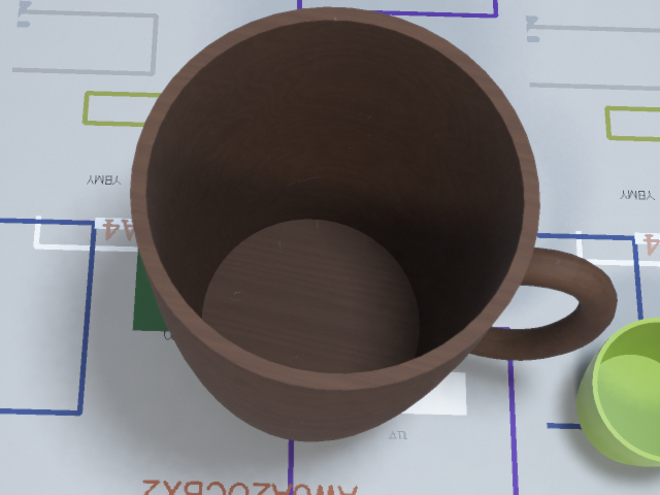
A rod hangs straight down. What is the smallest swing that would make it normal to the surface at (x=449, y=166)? 88 deg
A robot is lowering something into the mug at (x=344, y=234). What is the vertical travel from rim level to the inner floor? 12 cm
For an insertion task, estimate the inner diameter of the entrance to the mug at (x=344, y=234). 9 cm
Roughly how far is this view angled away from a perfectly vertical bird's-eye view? 19 deg
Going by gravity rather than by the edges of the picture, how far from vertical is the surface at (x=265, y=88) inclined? 1 deg
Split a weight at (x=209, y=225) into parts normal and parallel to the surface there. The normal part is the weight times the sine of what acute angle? 6 deg
